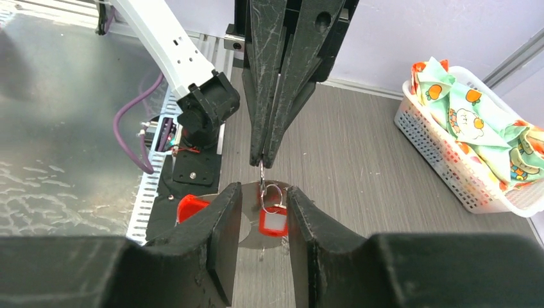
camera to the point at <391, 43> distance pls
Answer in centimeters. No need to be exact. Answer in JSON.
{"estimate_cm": 71}
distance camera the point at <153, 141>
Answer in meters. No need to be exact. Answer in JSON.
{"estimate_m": 0.51}
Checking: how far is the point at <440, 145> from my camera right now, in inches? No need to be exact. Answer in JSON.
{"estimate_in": 23}
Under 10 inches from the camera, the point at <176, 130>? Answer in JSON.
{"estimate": false}
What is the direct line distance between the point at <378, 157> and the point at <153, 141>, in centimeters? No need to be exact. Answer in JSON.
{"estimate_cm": 47}
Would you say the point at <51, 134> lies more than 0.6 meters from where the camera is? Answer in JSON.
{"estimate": false}
